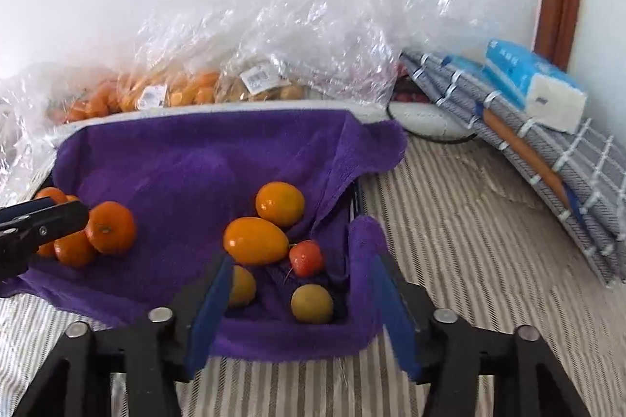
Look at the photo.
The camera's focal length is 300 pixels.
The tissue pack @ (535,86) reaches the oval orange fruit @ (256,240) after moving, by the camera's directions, 27 cm to the left, 14 cm down and 5 cm back.
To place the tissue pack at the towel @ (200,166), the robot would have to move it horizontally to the left in the image.
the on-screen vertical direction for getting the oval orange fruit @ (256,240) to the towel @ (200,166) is up
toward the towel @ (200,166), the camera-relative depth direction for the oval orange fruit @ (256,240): farther
